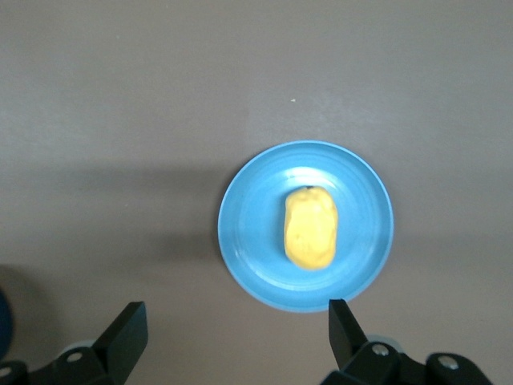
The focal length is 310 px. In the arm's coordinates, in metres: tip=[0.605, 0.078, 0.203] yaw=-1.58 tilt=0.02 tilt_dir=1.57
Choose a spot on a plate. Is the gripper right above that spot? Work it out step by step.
Plate: at (252, 212)
Going straight down, the gripper lands at: (251, 225)
Gap right in the image ~ 0.002 m
Gap up in the image ~ 0.016 m
Image right, in the arm's axes = (cos(yaw), sin(yaw)) = (cos(-1.58), sin(-1.58)) = (-0.009, -1.000)
Image up, in the arm's axes = (-sin(yaw), cos(yaw)) = (1.000, -0.009)
Move = gap right * image right + gap up * image up = 0.002 * (-0.009, -1.000) + 0.016 * (1.000, -0.009) = (0.016, -0.002) m
New position = tip + move = (0.605, 0.078) + (0.016, -0.002) = (0.621, 0.076) m
Length of the move = sqrt(0.016**2 + (-0.002)**2) = 0.016 m
Lined up (within 0.02 m)? 0.016 < 0.02, so yes
